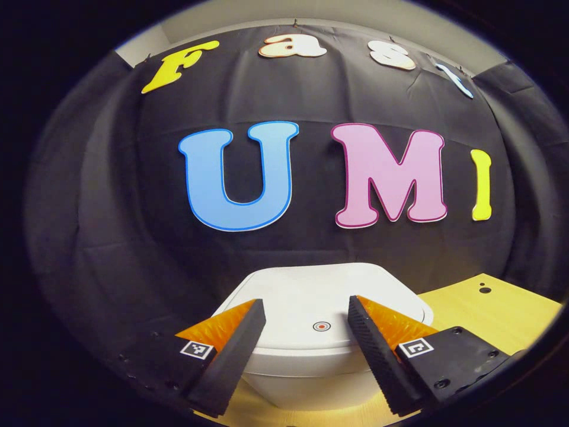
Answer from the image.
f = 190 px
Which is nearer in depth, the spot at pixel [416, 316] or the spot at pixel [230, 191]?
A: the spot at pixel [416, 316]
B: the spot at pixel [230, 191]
A
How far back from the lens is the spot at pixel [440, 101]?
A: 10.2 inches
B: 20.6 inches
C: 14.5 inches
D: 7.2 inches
C
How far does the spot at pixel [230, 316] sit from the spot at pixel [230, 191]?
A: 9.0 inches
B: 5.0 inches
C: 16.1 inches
C
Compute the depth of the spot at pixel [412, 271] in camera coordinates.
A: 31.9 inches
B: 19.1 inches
B
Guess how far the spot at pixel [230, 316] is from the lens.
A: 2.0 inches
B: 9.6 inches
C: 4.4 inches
C
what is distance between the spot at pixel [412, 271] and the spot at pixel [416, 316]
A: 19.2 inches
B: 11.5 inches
A
